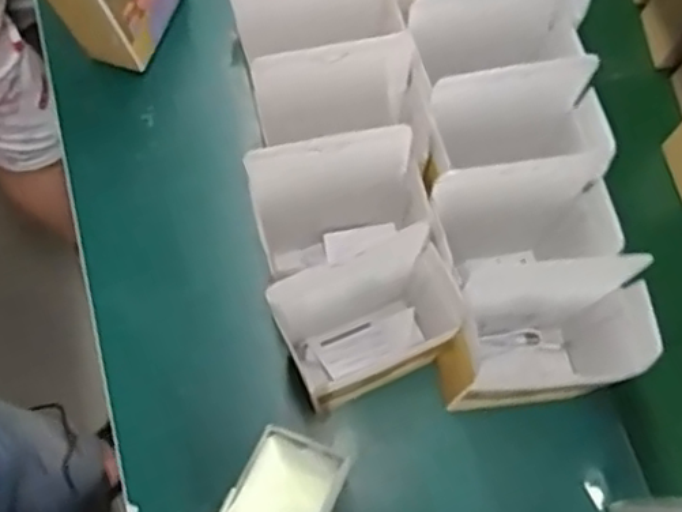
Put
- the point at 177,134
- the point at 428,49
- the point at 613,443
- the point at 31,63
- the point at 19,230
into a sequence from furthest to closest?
the point at 19,230 → the point at 31,63 → the point at 177,134 → the point at 613,443 → the point at 428,49

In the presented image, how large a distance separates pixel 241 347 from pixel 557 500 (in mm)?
314

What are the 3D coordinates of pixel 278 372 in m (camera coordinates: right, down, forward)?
(-0.058, 0.108, 0.747)

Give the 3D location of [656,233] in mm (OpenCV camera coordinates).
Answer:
(313, -22, 805)

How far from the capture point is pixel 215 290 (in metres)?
0.776

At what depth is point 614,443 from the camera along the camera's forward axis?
0.727 meters

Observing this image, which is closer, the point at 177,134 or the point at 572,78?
the point at 572,78

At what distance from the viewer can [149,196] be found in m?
0.782

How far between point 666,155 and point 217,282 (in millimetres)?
453

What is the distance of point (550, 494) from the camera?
28.11 inches

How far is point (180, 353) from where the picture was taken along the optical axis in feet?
2.490

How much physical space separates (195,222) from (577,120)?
367mm

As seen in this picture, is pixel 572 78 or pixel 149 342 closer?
pixel 572 78

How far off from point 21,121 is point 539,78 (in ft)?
2.255

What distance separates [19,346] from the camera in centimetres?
202.8

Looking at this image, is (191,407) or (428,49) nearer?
(428,49)

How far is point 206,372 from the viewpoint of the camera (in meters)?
0.751

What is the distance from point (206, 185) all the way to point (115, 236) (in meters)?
0.101

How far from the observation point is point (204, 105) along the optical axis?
0.808 meters

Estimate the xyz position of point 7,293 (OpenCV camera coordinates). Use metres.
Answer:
(-0.843, 0.095, 2.021)

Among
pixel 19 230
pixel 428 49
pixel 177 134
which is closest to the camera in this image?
pixel 428 49

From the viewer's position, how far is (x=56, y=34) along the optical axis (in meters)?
0.780

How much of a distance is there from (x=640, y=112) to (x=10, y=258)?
65.25 inches
